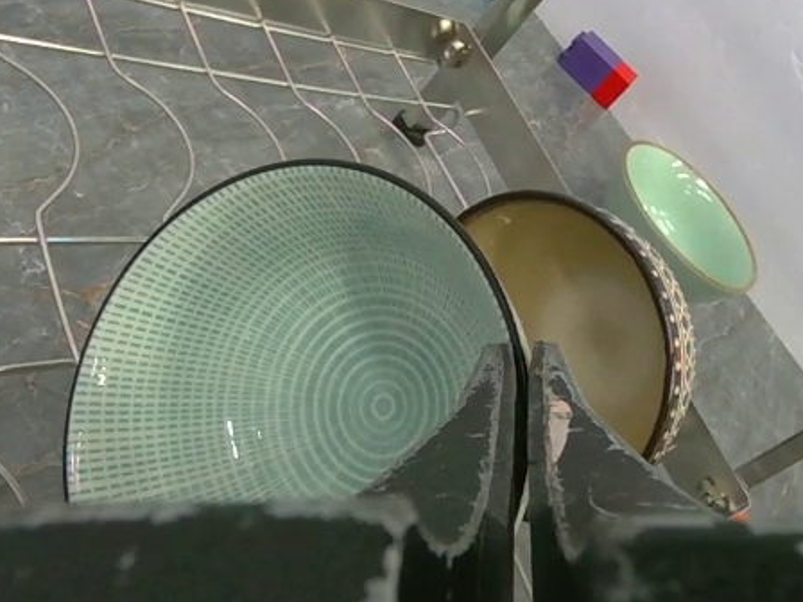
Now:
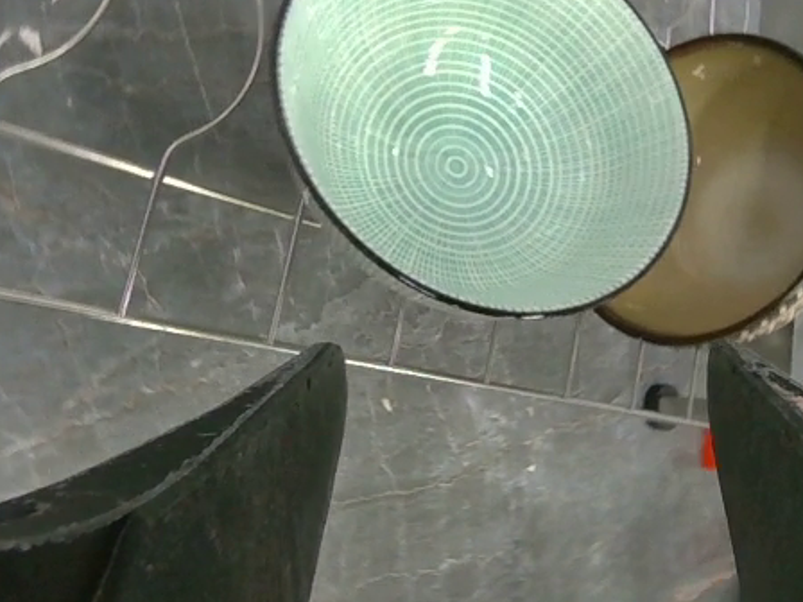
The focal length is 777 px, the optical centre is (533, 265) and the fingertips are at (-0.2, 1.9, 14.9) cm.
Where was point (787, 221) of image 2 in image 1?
[626, 328]
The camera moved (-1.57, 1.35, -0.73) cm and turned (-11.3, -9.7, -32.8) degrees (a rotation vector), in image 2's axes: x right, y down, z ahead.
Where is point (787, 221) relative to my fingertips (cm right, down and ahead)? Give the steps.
Same point in image 1: (626, 328)
Lens distortion: small
Without the rotation = (626, 328) rotated by (11.3, 9.7, 32.8) degrees = (748, 261)
Parallax in y = 261 - 221 = 40 px
Pixels from centre = 261 - 265 = -4 px
Depth = (focal length * move down - pixels from centre * move ahead) / parallax = (777 * 1.35 - (-4) * (-0.73)) / 40 = (1048.95 - 2.92) / 40 = 1046.03 / 40 = 26.2 cm
Right of the camera = (x - centre x) * depth / focal length = (787 - 533) * 26.2 / 777 = 8.6 cm
Down from the camera = (y - centre y) * depth / focal length = (221 - 265) * 26.2 / 777 = -1.5 cm
From the fingertips = (right, down, depth) - fingertips = (8.6, -1.5, 26.2) - (-0.2, 1.9, 14.9) = (8.8, -3.4, 11.3) cm
Between the fingers? no
